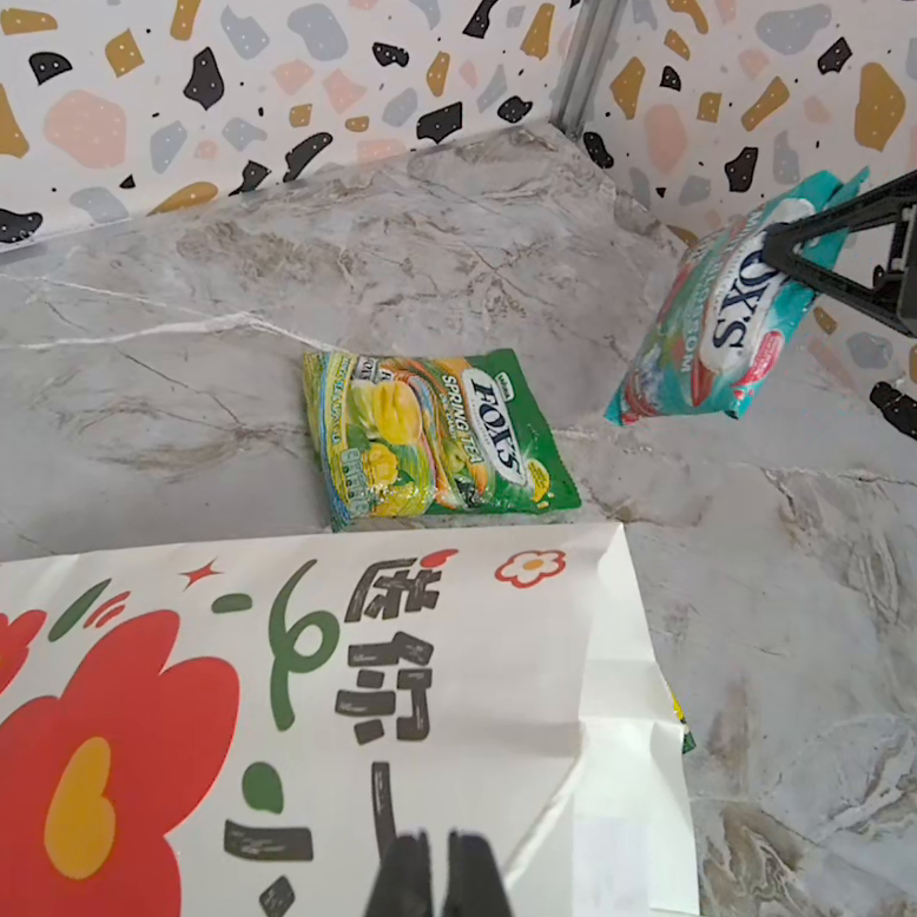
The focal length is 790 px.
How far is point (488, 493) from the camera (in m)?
0.49
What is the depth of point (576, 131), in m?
0.87
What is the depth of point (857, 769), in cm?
45.5
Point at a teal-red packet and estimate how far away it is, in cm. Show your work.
Pixel: (704, 342)
Edge pixels: (684, 265), (799, 327)
Size in the image = sqrt((799 - 684)**2 + (327 - 265)**2) = 131 px
Physical size ~ 7.2 cm
Depth = focal length * physical size / size in the image = 790 * 7.2 / 131 = 43.4 cm
